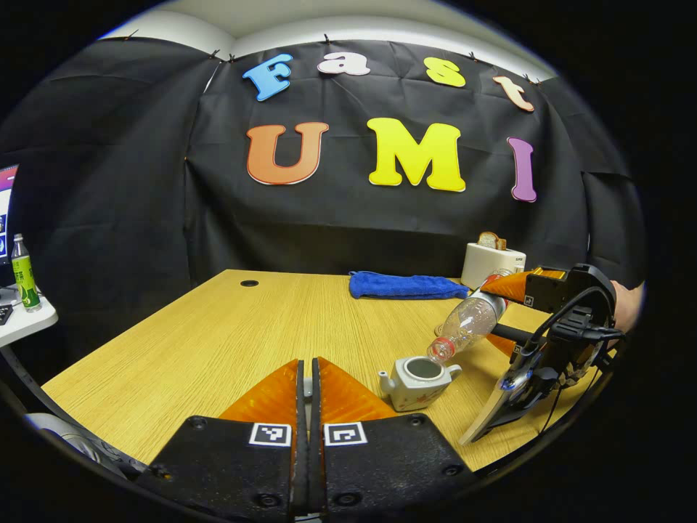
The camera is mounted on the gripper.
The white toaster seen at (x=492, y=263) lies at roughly 56.6 cm from the camera.
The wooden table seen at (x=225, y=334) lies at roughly 32.7 cm from the camera.
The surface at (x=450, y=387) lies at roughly 24.3 cm from the camera.
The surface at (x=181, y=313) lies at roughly 36.4 cm from the camera.
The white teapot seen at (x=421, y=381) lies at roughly 19.2 cm from the camera.
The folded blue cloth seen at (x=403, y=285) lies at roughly 61.6 cm from the camera.
